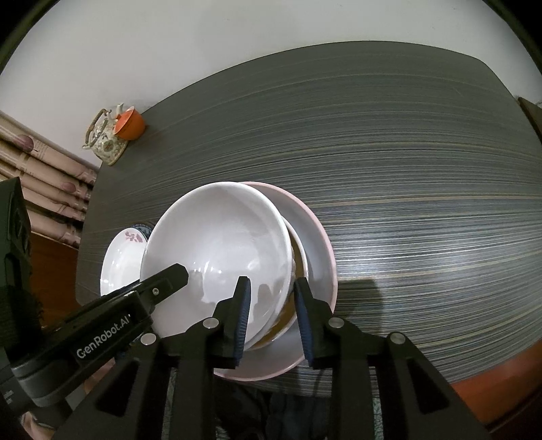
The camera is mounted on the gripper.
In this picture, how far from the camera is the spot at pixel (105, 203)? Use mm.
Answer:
399 mm.
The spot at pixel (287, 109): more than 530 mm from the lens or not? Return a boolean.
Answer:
False
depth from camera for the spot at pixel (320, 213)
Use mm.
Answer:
210 mm.
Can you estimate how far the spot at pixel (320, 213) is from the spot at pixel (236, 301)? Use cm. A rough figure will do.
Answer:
14 cm.
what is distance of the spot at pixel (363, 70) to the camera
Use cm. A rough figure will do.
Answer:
24 cm.
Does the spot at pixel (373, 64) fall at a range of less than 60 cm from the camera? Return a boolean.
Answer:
True
